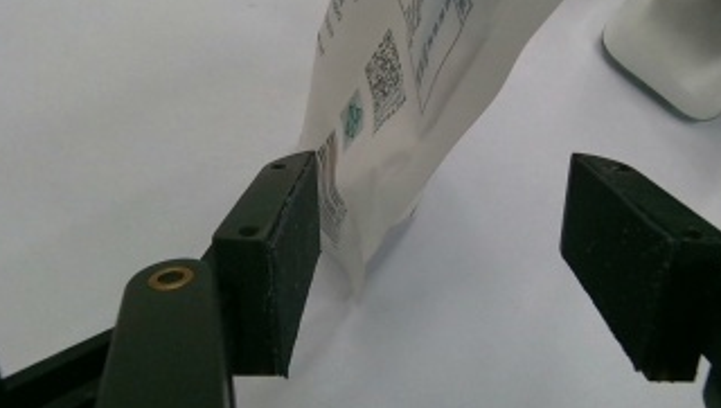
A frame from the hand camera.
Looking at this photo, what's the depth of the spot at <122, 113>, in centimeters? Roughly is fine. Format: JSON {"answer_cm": 18}
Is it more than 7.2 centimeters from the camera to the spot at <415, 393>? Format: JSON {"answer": true}
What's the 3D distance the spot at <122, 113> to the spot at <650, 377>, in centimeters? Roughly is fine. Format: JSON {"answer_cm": 17}
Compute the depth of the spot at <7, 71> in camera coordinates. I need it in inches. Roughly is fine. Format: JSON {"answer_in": 7}
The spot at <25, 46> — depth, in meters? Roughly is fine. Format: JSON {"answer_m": 0.18}
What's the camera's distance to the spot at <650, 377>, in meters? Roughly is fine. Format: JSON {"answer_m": 0.08}
